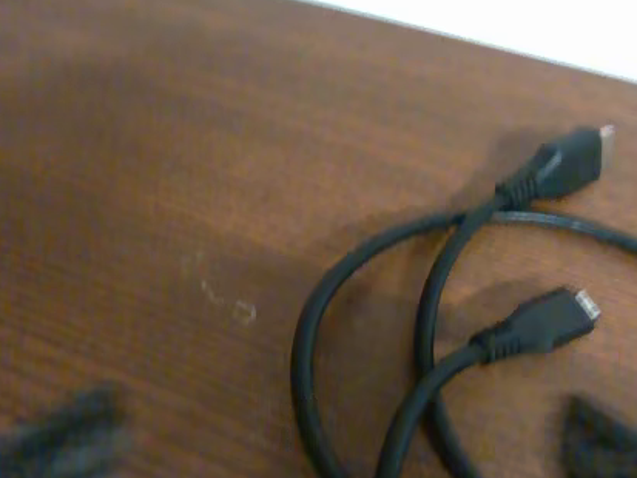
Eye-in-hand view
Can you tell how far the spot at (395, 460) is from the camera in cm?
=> 13.3 cm.
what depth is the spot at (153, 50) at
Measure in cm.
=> 25.1 cm.
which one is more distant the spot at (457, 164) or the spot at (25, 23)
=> The spot at (25, 23).
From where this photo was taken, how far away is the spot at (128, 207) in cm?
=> 19.2 cm.
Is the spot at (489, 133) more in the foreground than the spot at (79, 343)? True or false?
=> False.
